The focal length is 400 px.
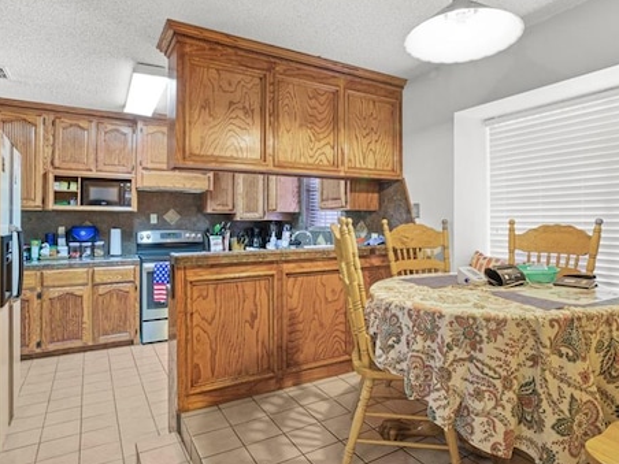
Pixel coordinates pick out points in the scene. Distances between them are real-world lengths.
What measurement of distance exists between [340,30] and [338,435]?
232cm

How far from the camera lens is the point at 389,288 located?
1.70 meters

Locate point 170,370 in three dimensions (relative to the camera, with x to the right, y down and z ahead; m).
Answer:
(-0.81, 0.81, 2.35)

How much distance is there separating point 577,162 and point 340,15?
1.71m

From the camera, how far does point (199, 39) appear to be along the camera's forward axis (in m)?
2.48

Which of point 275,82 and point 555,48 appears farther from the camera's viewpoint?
point 275,82

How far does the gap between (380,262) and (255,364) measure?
115cm

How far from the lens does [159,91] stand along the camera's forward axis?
3443mm

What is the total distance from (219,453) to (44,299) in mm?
2786

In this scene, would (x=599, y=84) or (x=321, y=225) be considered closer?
(x=599, y=84)

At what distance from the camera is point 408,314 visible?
4.60 ft

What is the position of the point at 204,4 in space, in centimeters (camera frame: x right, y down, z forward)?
(-56, -122, 218)

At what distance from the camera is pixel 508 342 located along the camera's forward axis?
1197 mm

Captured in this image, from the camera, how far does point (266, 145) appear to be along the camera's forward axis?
9.08 feet

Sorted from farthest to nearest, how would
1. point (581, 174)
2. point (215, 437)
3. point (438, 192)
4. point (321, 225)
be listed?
point (321, 225) → point (438, 192) → point (581, 174) → point (215, 437)

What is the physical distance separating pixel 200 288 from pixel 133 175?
2.54m

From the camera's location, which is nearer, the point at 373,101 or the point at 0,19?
the point at 0,19

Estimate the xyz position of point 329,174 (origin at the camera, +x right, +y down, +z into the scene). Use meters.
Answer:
(0.16, -0.44, 3.05)

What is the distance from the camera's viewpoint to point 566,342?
3.82 ft

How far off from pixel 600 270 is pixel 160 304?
380 centimetres

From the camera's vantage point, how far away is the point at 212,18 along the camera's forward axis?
2326 millimetres

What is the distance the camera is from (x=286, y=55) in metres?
2.76

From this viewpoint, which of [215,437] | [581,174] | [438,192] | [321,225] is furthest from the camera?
[321,225]
